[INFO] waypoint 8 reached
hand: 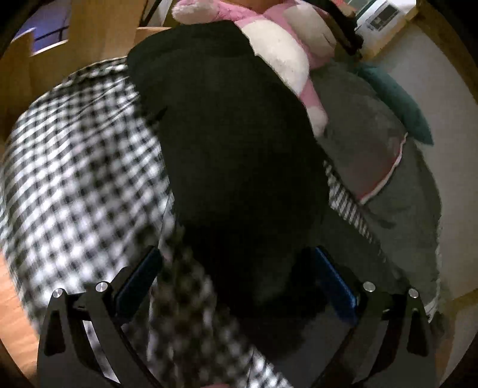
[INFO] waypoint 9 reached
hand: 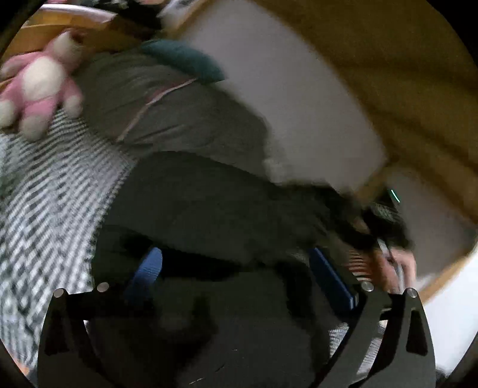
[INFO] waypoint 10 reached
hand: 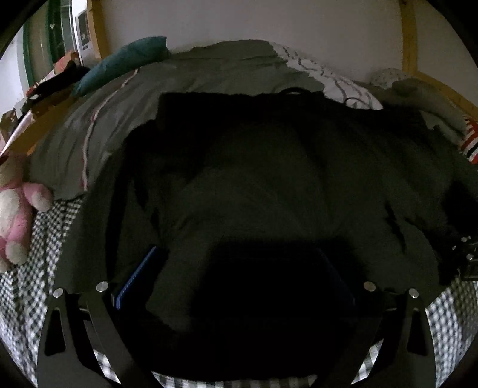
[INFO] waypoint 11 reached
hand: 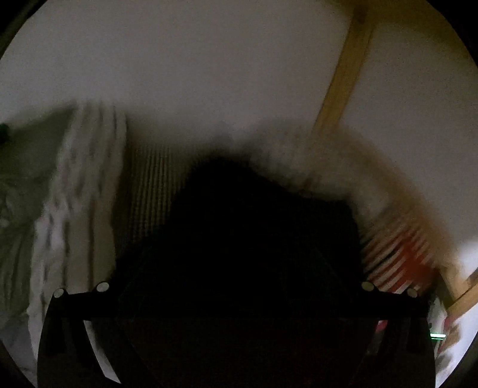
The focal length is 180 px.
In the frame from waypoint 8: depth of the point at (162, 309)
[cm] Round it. 12
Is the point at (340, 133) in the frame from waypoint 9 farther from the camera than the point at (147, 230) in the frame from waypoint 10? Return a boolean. true
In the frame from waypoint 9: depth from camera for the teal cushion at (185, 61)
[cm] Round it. 58
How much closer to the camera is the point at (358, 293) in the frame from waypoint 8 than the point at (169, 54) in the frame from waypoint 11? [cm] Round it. 37
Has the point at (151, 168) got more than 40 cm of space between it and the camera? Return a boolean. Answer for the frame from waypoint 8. false
